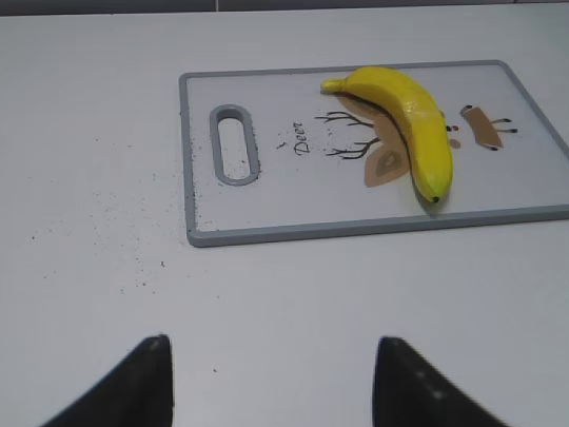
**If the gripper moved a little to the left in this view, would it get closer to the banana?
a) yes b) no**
b

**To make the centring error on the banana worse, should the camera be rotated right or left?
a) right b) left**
b

